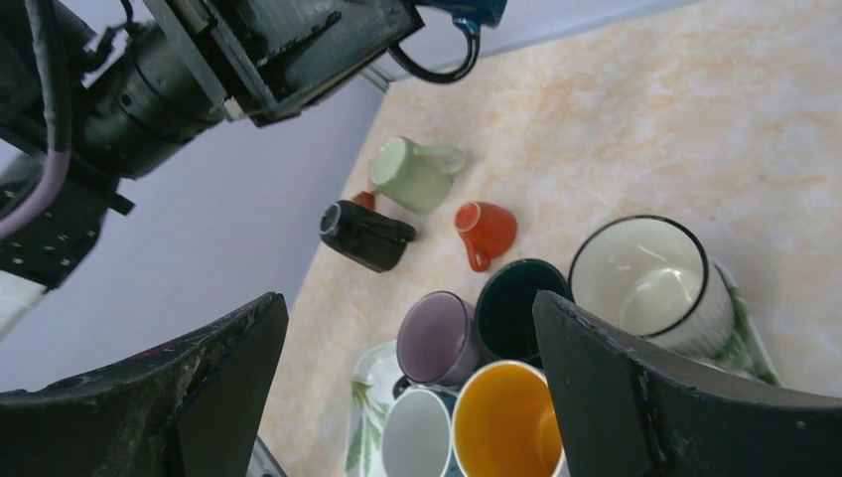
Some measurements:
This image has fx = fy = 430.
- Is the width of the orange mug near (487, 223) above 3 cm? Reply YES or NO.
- YES.
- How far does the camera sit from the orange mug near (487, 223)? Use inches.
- That's 19 in.
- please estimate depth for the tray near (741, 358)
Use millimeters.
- The tray near (741, 358) sits about 305 mm away.
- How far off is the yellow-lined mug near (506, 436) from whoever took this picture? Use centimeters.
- The camera is 33 cm from the yellow-lined mug near (506, 436).
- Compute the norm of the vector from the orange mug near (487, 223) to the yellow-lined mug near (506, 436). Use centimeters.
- Roughly 23 cm in a straight line.
